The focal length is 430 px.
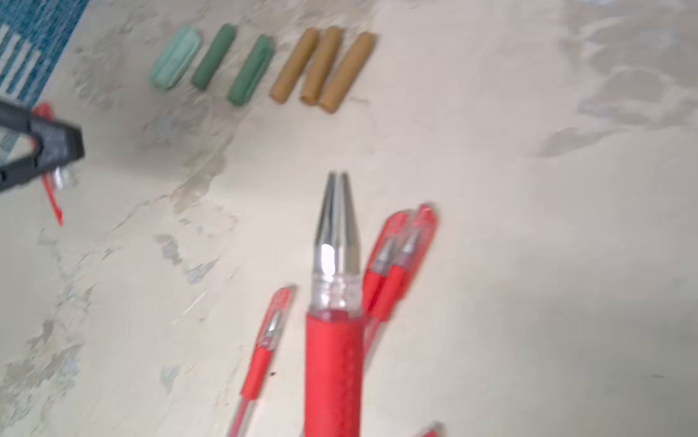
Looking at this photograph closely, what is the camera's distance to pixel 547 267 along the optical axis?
0.216 meters

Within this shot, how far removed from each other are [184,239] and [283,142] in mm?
103

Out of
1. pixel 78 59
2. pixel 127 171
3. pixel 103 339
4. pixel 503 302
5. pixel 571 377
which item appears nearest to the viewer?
pixel 571 377

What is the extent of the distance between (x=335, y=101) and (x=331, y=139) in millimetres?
25

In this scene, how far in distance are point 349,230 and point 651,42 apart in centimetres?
24.8

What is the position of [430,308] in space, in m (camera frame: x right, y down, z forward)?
(0.043, 0.047, 0.230)

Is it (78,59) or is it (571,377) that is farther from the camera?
(78,59)

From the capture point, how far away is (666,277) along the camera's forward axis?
0.196 m

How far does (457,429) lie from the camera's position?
0.201 meters

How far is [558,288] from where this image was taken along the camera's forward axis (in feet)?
0.690

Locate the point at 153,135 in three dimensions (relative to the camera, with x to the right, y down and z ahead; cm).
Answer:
(-17.9, -6.9, 39.2)

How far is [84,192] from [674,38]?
0.456 metres

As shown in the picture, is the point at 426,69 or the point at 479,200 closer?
the point at 479,200

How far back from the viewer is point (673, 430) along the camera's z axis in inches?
6.79

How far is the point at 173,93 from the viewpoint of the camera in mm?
405

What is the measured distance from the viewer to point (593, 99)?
24.3 centimetres

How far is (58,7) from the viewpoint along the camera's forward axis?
1.922ft
